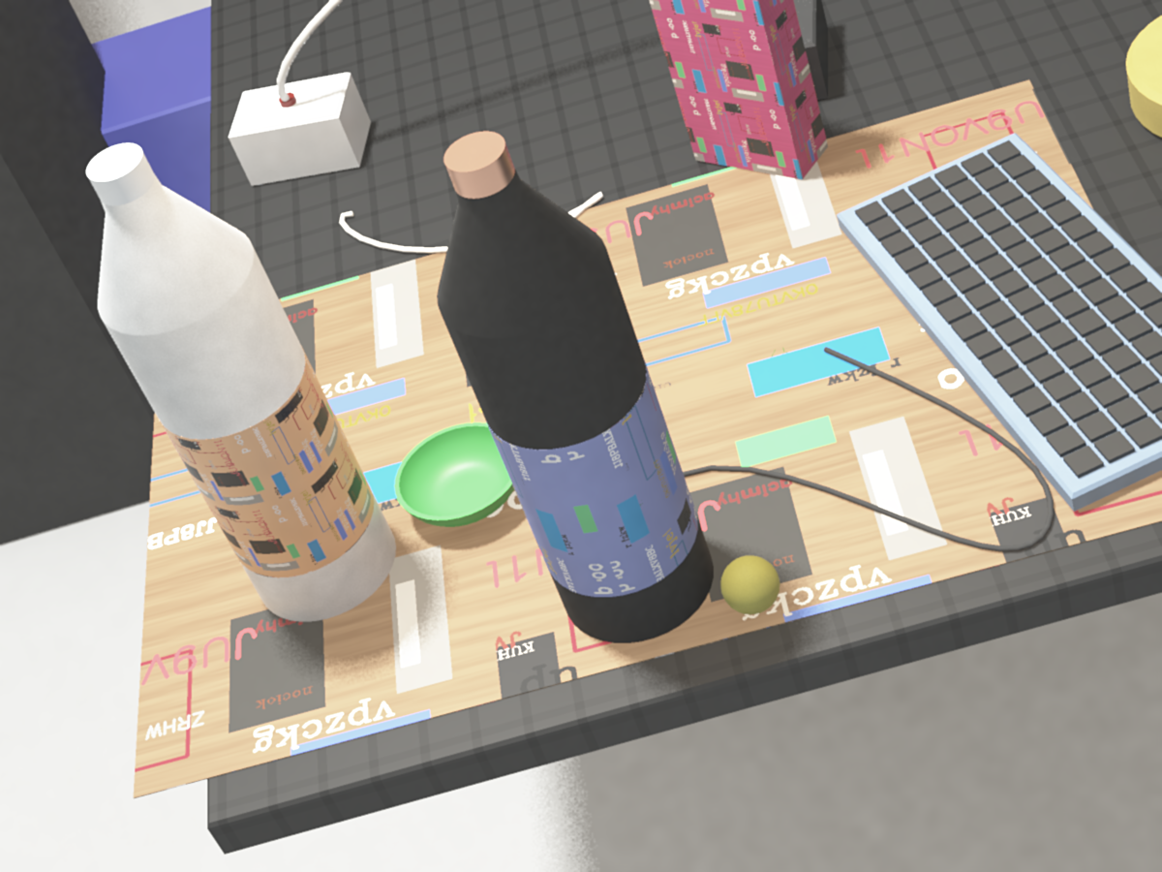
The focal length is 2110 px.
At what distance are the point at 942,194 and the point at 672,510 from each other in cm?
34.1

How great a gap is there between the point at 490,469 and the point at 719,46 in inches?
12.51

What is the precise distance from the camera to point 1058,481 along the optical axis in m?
1.146

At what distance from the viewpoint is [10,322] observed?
96.87 inches

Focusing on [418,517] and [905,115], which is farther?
[905,115]

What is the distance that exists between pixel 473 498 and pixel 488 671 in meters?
0.135

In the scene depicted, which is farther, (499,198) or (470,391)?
(470,391)

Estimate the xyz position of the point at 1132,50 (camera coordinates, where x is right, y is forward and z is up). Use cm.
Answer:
(35.6, 136.0, 24.8)

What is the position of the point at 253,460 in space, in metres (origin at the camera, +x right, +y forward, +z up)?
(-0.179, 1.152, -0.013)

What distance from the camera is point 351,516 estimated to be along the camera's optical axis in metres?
1.212

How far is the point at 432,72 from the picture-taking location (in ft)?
5.356

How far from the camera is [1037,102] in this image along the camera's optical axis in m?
1.404

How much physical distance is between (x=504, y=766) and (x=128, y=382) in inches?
58.99

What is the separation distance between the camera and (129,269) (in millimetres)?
1080

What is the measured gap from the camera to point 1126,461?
114.1 cm

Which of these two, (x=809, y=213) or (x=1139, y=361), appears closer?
(x=1139, y=361)

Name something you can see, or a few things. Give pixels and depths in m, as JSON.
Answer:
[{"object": "bowl", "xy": [453, 477], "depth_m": 1.292}, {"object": "ball", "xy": [749, 584], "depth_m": 1.133}]

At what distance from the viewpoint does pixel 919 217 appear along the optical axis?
4.352ft
